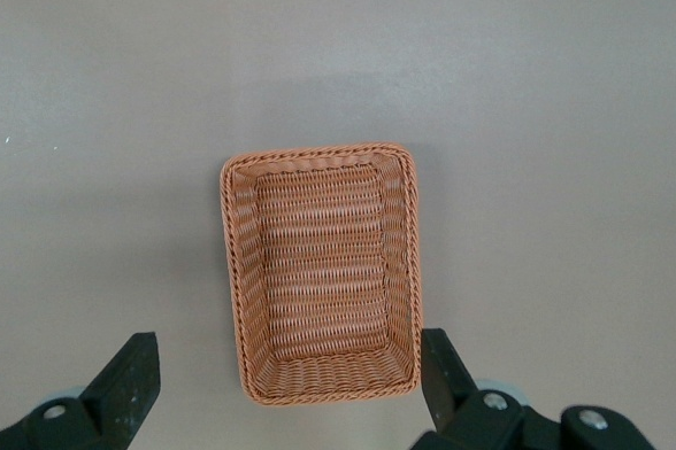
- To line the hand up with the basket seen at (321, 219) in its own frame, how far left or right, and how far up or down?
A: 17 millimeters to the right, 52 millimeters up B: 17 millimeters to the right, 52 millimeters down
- B: 17 millimeters to the right, 52 millimeters down
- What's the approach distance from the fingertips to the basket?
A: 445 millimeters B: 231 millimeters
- A: 445 millimeters
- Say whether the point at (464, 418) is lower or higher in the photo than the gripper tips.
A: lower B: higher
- A: lower
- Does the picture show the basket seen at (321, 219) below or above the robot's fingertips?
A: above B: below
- A: above
